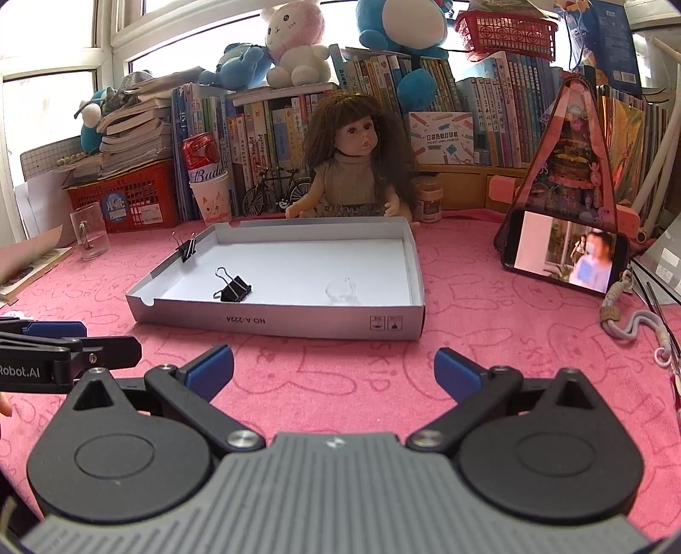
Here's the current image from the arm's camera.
nearer the camera? point x=569, y=364 or point x=141, y=95
Answer:
point x=569, y=364
What depth would a depth sensor at the camera report for point x=233, y=504? Give it in cm. Round it. Just the number.
Answer:
4
Estimate the camera's range to point x=547, y=187. Give it in cm. Round it. Just the number.
Answer:
33
Please tell me the depth of point x=224, y=511 as seen from the camera. Give it in cm. Round it. Just the number.
Answer:
4
Camera distance of point x=433, y=222? Give it in cm. Round it. Just the number.
Answer:
52
How far does point x=233, y=504 sit from point x=263, y=141? Give it in cm. Round it. Just the number.
Answer:
64
I want to know how far point x=263, y=141 is from the camera. Give it in cm. Round it. Just the number.
Answer:
59
Can you estimate how far point x=569, y=364 is from point x=547, y=187? Give it in cm. Round it. Just the number.
Answer:
23
